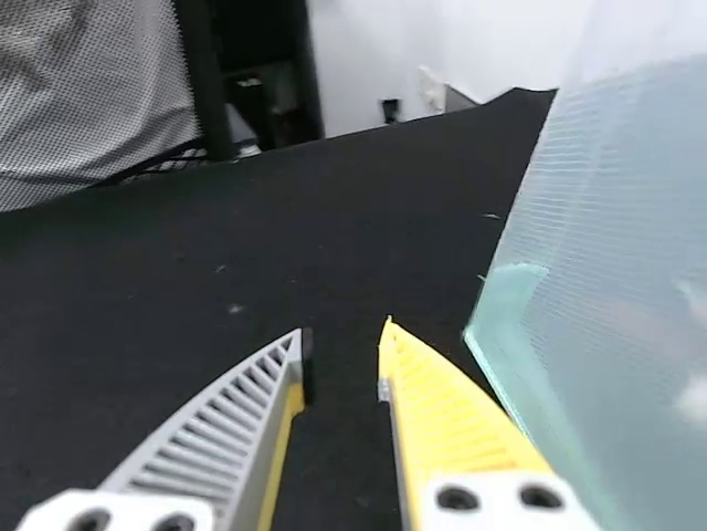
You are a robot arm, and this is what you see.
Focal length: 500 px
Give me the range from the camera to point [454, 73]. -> 54.5 inches
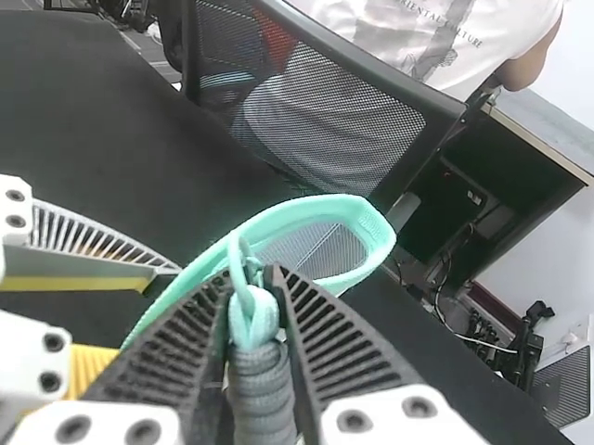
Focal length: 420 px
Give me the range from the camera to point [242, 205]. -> 20.3 inches
